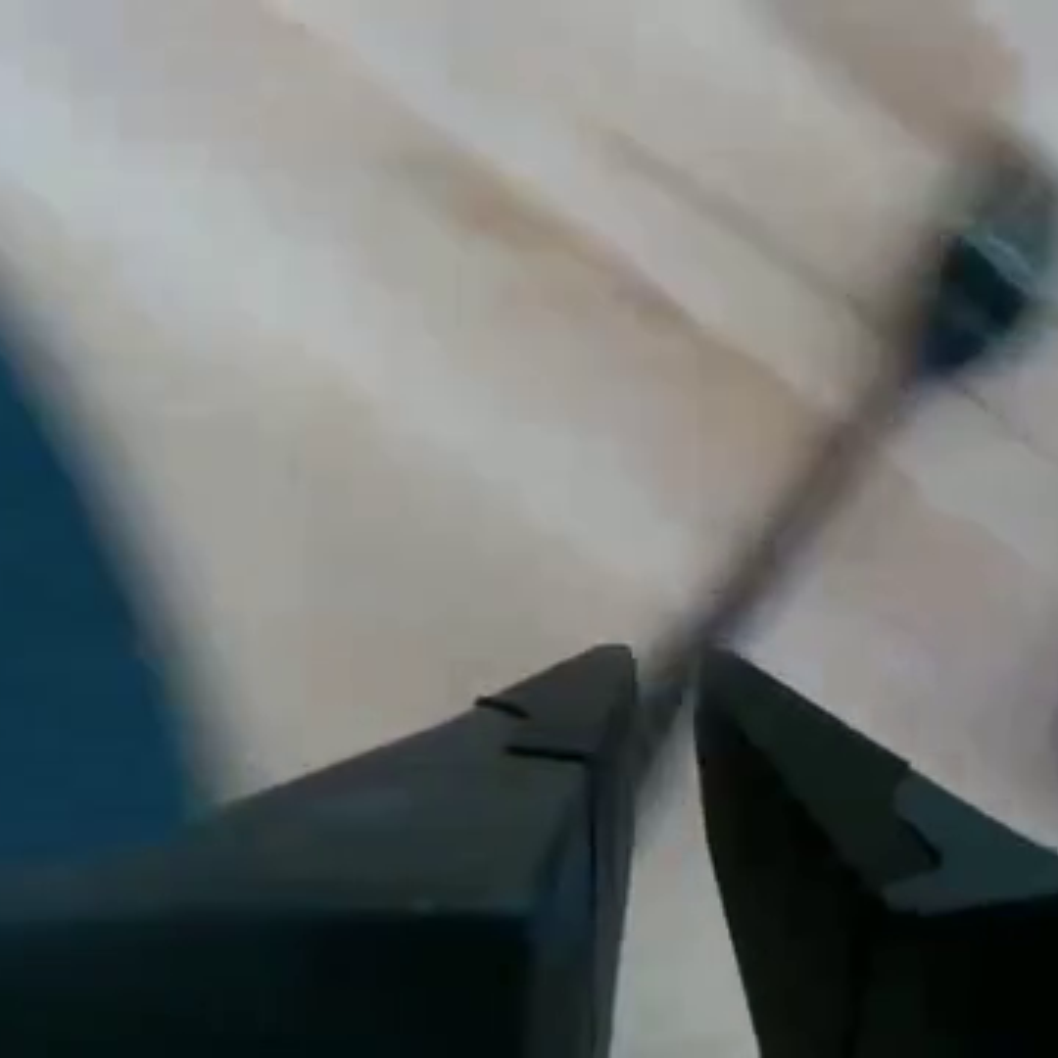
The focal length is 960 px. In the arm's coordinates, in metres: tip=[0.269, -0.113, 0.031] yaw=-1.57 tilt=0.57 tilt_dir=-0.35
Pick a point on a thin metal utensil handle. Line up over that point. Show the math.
Thin metal utensil handle: at (806, 530)
Spot straight below the gripper: (594, 693)
Offset right in the picture ≈ 0.037 m
Offset up in the picture ≈ 0.027 m
Picture right, in the arm's axes = (cos(yaw), sin(yaw)) = (cos(-1.57), sin(-1.57)) = (0.001, -1.000)
Picture up, in the arm's axes = (-sin(yaw), cos(yaw)) = (1.000, 0.001)
Move = offset right * picture right + offset up * picture up = 0.037 * (0.001, -1.000) + 0.027 * (1.000, 0.001) = (0.027, -0.037) m
Target = tip + move = (0.269, -0.113) + (0.027, -0.037) = (0.296, -0.150) m
Distance to move = sqrt(0.027^2 + (-0.037)^2) = 0.046 m
Lined up before the move (within 0.02 m)? 0.046 >= 0.02, so no
